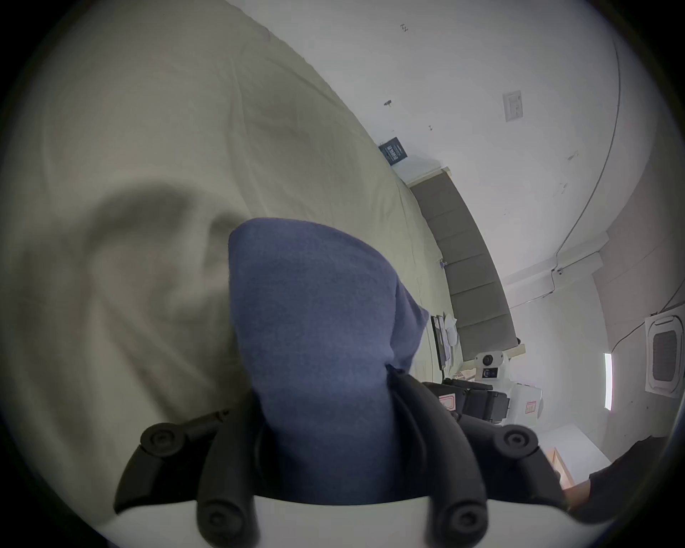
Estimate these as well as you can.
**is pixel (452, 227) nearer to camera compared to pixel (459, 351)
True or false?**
false

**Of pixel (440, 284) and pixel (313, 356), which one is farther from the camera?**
pixel (440, 284)

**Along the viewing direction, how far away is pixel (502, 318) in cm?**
72.4 centimeters

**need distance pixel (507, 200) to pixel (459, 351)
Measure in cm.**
171.1 centimeters

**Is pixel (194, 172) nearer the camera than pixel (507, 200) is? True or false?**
true

